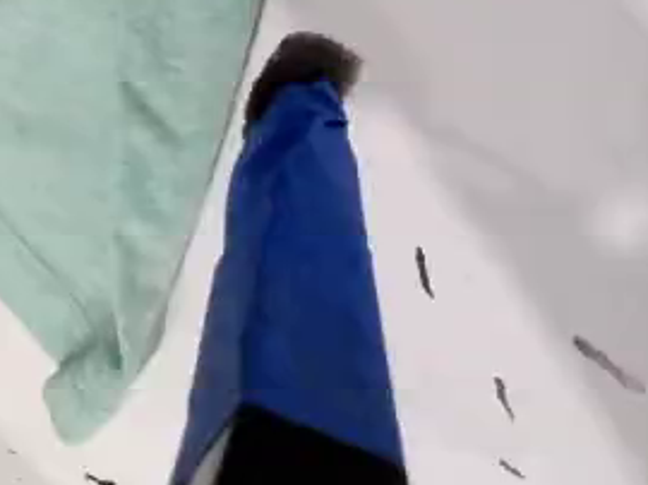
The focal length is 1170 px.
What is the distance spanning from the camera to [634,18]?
0.199 m

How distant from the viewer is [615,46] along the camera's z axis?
203 mm

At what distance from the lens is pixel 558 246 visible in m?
0.224

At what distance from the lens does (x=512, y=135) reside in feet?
0.713

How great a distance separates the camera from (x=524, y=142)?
0.712 feet
